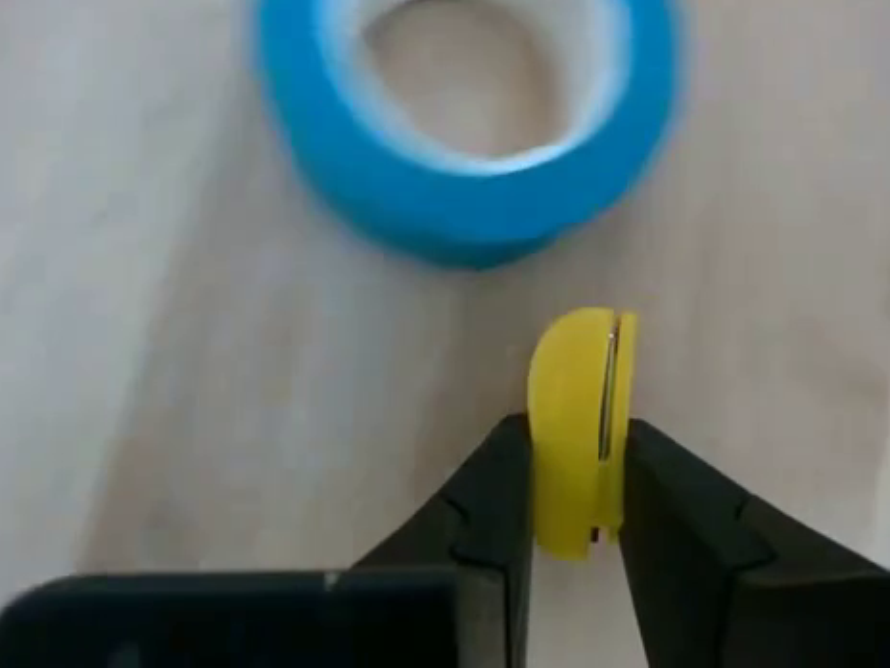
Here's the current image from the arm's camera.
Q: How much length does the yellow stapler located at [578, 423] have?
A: about 3.8 centimetres
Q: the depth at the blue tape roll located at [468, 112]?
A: about 10.1 centimetres
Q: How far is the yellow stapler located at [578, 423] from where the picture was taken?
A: about 9.3 centimetres
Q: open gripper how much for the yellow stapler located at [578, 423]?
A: about 1.5 centimetres
